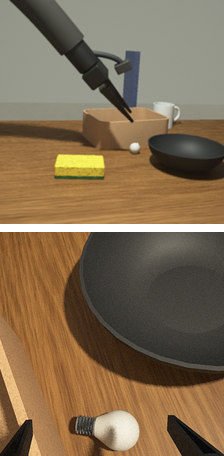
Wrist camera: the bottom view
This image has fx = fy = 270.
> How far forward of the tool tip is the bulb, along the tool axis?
2.3 inches ahead.
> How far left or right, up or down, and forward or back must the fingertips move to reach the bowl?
I'd say 3.6 inches right, 1.9 inches up and 5.7 inches forward.
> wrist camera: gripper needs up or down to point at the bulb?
Direction: down.
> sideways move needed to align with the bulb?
0.6 inches right to line up with the bulb.
